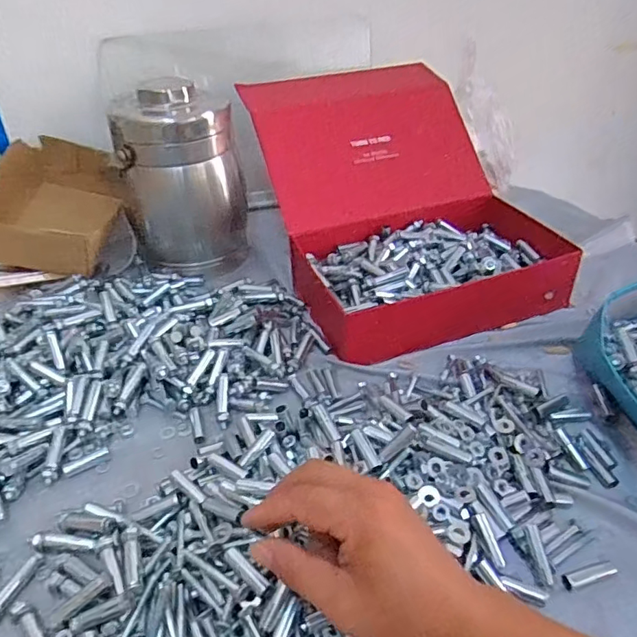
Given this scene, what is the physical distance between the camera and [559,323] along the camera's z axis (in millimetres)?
627

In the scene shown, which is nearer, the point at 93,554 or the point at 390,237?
the point at 93,554

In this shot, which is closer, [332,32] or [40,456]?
[40,456]

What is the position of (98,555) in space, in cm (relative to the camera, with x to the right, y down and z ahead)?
(-16.4, 17.6, 39.6)

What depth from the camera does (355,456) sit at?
0.45 meters

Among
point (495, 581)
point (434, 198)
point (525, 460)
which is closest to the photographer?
point (495, 581)

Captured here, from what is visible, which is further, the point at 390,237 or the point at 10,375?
the point at 390,237

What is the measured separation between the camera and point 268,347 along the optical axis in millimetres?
587

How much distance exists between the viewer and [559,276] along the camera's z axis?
0.61 meters

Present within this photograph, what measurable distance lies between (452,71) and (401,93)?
0.08 metres

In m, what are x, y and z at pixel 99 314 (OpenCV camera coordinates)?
(-0.253, -0.004, 0.617)

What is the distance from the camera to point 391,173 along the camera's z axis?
71.8 centimetres

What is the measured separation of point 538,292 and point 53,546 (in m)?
0.55

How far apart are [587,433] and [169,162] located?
0.55 metres

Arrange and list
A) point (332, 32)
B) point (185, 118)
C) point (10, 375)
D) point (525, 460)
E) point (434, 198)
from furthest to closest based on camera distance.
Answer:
1. point (332, 32)
2. point (434, 198)
3. point (185, 118)
4. point (10, 375)
5. point (525, 460)

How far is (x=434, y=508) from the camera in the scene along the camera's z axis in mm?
411

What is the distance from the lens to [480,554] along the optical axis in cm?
39.4

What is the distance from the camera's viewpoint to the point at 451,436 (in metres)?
0.46

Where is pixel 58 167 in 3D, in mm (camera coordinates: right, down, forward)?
(-379, -221, 777)

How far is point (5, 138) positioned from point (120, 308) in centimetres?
33.7

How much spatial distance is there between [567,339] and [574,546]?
0.817 ft

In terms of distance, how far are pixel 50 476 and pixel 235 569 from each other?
0.21 m

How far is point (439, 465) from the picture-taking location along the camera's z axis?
0.44m
